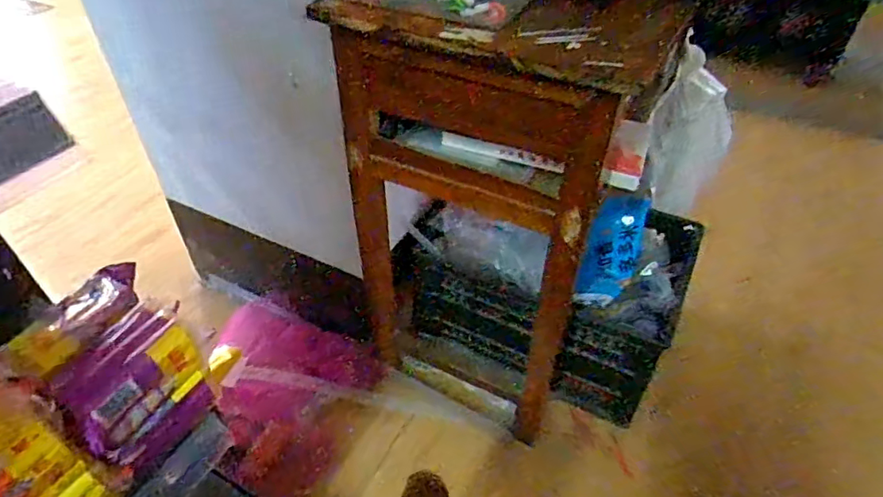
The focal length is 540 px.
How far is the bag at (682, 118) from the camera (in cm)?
99.6
